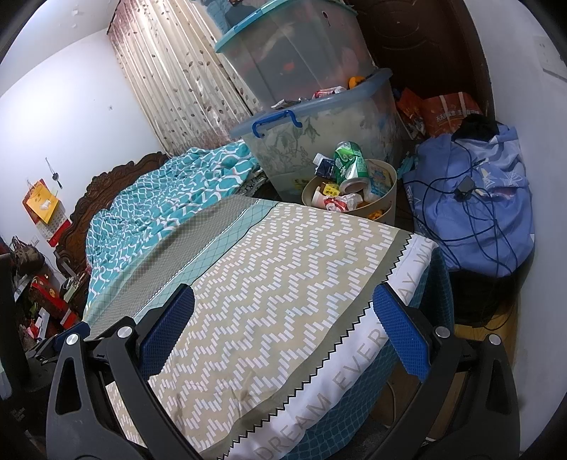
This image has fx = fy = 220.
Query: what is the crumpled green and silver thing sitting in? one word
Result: bin
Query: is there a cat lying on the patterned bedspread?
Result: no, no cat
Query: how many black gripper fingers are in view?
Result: two
Query: Is pixel (213, 211) further back in the scene than the crushed green can located at (349, 165)? (Y/N)
Result: Y
